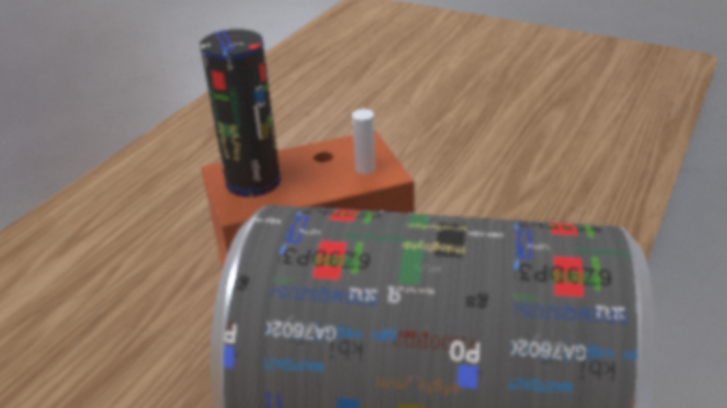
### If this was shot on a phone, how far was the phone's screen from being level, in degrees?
54°

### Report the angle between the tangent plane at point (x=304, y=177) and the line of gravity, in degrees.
90°

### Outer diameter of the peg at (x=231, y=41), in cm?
2.0 cm

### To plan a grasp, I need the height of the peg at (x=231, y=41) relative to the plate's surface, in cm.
5.3 cm

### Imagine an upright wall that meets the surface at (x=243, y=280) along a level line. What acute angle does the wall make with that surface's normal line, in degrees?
25°

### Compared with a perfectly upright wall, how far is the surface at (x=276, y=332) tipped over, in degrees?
45°

